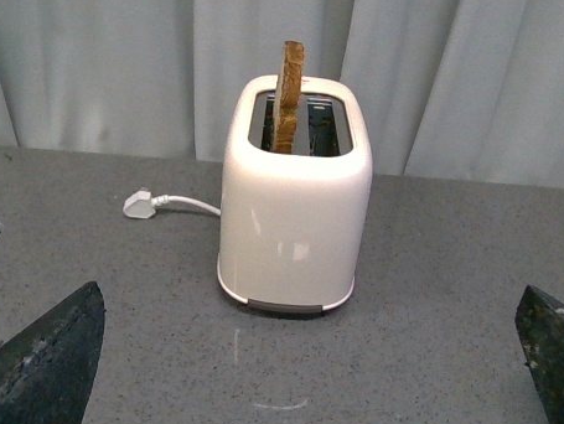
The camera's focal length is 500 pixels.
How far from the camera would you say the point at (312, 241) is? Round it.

42 cm

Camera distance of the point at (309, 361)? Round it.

43 cm

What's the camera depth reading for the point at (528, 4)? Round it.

60 cm

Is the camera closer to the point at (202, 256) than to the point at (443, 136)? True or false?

True

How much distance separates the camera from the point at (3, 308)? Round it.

46 cm

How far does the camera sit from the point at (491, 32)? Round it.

60 cm

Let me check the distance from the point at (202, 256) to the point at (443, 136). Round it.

38 cm

